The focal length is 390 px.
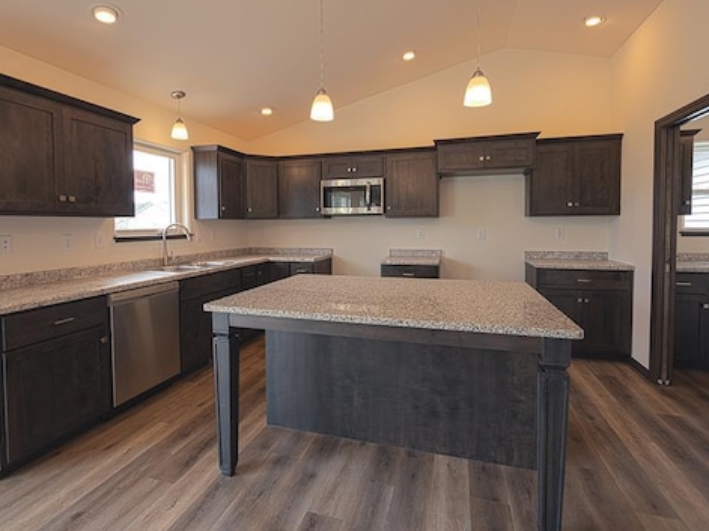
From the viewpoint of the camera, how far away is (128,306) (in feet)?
9.13

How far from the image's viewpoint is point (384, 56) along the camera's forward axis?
3.85 m

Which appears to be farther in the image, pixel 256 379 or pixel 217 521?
pixel 256 379

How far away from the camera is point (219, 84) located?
355 cm

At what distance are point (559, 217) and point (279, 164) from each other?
11.1ft

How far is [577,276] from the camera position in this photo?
12.3 feet

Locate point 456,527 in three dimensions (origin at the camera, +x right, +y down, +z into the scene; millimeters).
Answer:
(446, 1132, 1766)

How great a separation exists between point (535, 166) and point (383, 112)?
1950 mm

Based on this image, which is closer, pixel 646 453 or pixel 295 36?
pixel 646 453

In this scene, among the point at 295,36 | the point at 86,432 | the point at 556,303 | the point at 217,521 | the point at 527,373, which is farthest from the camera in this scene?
the point at 556,303

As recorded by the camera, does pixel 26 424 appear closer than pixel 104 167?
Yes

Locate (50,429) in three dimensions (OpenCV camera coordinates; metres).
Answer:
(-1.74, 0.93, 2.30)

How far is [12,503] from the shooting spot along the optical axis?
1.94 metres

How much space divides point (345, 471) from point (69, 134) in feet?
9.02

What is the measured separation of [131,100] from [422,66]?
3.03m

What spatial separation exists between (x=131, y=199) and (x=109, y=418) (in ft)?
5.32

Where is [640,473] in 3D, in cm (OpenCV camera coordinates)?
(151, 109, 212)

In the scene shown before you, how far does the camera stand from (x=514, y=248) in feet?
14.8

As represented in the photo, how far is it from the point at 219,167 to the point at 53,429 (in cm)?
281

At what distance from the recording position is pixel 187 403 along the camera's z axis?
2976 millimetres

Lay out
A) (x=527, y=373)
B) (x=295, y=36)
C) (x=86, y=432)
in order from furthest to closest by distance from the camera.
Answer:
1. (x=295, y=36)
2. (x=86, y=432)
3. (x=527, y=373)

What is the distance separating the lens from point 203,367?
146 inches

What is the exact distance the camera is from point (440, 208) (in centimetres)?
464
